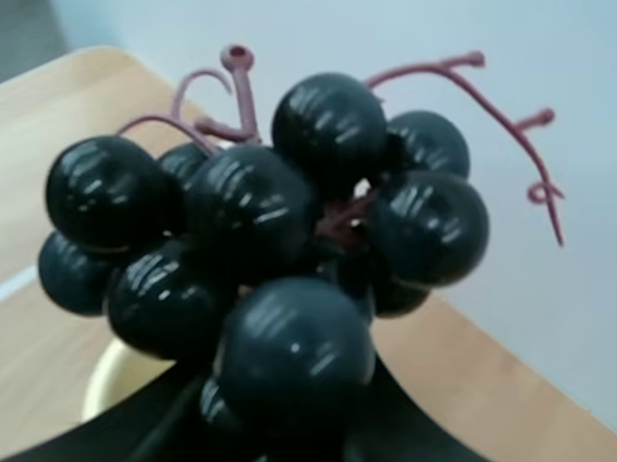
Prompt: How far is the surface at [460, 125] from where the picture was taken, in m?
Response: It's about 0.376 m away.

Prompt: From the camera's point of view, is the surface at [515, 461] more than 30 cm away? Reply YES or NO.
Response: YES

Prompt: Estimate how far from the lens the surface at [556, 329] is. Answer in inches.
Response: Depth: 16.7 in.

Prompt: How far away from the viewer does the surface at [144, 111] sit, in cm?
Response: It's 61.5 cm away.

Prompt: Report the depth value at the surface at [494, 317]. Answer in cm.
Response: Maybe 47.0 cm.

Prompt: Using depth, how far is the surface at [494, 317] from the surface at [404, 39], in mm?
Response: That's roughly 238 mm.

